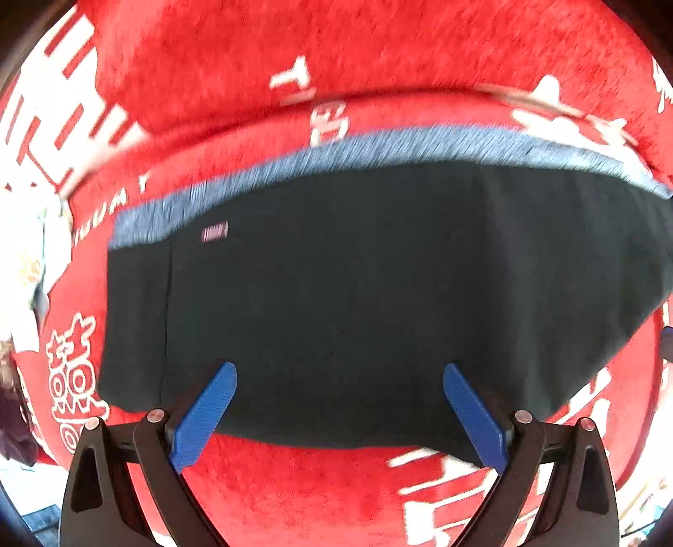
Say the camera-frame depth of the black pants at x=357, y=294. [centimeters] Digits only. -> 15.0
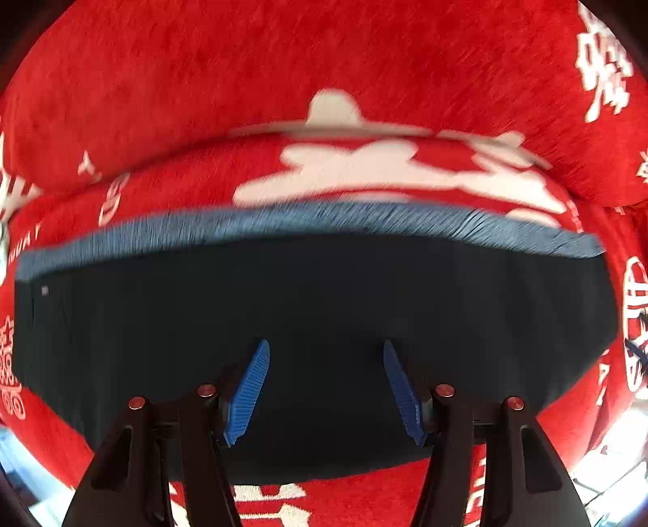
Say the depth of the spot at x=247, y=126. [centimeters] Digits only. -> 13.8
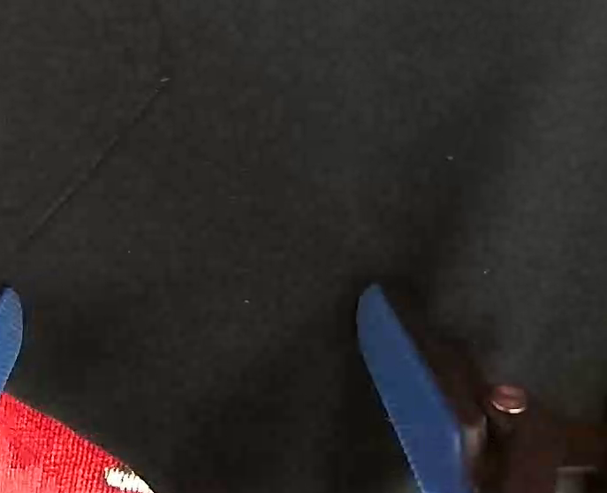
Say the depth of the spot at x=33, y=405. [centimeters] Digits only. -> 12.5
